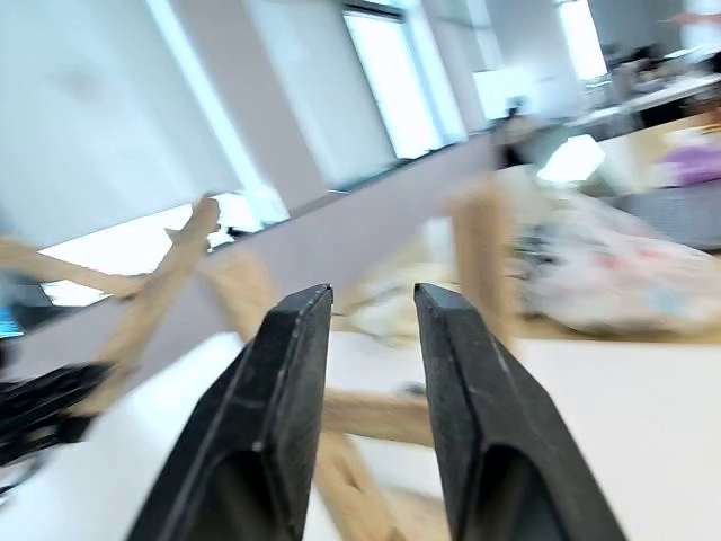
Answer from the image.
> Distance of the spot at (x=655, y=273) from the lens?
39.6 cm
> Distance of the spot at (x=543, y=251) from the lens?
44.9 cm
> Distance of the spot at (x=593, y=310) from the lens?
38.9 cm
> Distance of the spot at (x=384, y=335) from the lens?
51.0 cm
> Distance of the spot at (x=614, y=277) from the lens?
39.4 cm
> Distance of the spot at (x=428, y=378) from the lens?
7.9 cm
